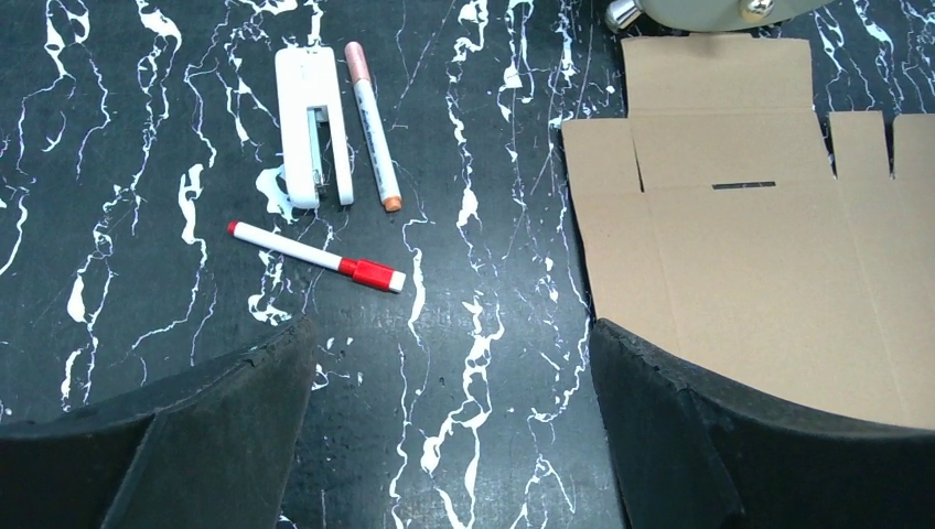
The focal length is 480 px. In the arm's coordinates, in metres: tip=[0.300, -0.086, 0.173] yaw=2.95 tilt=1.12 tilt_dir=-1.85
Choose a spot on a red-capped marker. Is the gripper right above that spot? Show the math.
Red-capped marker: pixel (368, 272)
Going straight down, the gripper lands at: (406, 355)
Offset right in the picture ≈ -0.026 m
Offset up in the picture ≈ 0.049 m
Picture right, in the arm's axes = (cos(yaw), sin(yaw)) = (cos(2.95), sin(2.95)) = (-0.982, 0.190)
Picture up, in the arm's axes = (-sin(yaw), cos(yaw)) = (-0.190, -0.982)
Move = offset right × picture right + offset up × picture up = -0.026 × (-0.982, 0.190) + 0.049 × (-0.190, -0.982) = (0.016, -0.053) m
Target = tip + move = (0.300, -0.086) + (0.016, -0.053) = (0.316, -0.139) m
Distance to move = √(0.016² + (-0.053)²) = 0.055 m
Lined up (within 0.02 m)? 0.055 ≥ 0.02, so no
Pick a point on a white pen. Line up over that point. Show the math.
White pen: pixel (387, 187)
Going straight down, the gripper lands at: (406, 355)
Offset right in the picture ≈ -0.016 m
Offset up in the picture ≈ 0.106 m
Picture right, in the arm's axes = (cos(yaw), sin(yaw)) = (cos(2.95), sin(2.95)) = (-0.982, 0.190)
Picture up, in the arm's axes = (-sin(yaw), cos(yaw)) = (-0.190, -0.982)
Move = offset right × picture right + offset up × picture up = -0.016 × (-0.982, 0.190) + 0.106 × (-0.190, -0.982) = (-0.004, -0.107) m
Target = tip + move = (0.300, -0.086) + (-0.004, -0.107) = (0.296, -0.193) m
Distance to move = √((-0.004)² + (-0.107)²) = 0.107 m
Lined up before the move (within 0.02 m)? 0.107 ≥ 0.02, so no
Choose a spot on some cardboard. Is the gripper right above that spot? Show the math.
Cardboard: pixel (761, 258)
Going straight down, the gripper lands at: (406, 355)
Offset right in the picture ≈ 0.268 m
Offset up in the picture ≈ 0.076 m
Picture right, in the arm's axes = (cos(yaw), sin(yaw)) = (cos(2.95), sin(2.95)) = (-0.982, 0.190)
Picture up, in the arm's axes = (-sin(yaw), cos(yaw)) = (-0.190, -0.982)
Move = offset right × picture right + offset up × picture up = 0.268 × (-0.982, 0.190) + 0.076 × (-0.190, -0.982) = (-0.278, -0.024) m
Target = tip + move = (0.300, -0.086) + (-0.278, -0.024) = (0.022, -0.110) m
Distance to move = √((-0.278)² + (-0.024)²) = 0.279 m
Lined up (within 0.02 m)? 0.279 ≥ 0.02, so no
